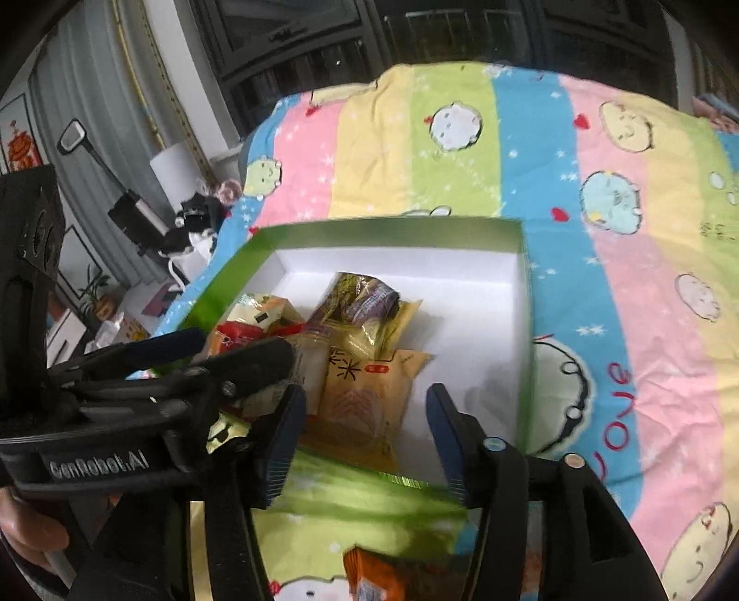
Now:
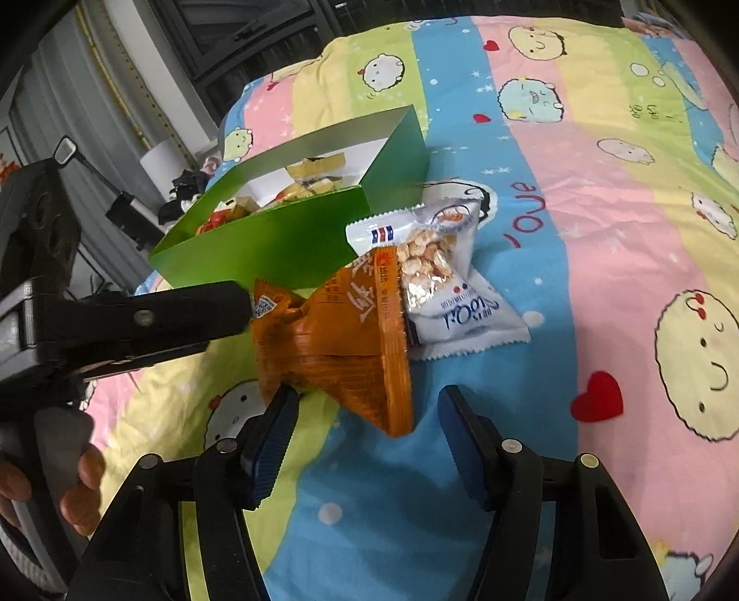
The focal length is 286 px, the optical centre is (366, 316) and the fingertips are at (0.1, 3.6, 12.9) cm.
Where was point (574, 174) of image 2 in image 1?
[662, 352]
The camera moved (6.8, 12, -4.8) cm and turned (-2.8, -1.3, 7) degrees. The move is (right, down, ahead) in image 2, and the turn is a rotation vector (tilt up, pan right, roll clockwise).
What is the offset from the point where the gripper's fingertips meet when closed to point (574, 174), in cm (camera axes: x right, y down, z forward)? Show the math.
Match in image 1: (662, 352)
Lens distortion: too large to triangulate
Depth ≈ 18.4 cm
Right of the camera ≈ 18.9 cm
Down from the camera ≈ -12.9 cm
Offset = (right, down, depth) − fingertips = (18.9, -12.9, 18.4) − (0.1, 3.6, 12.9) = (18.8, -16.5, 5.5) cm
Would the fingertips close on that exact spot? no
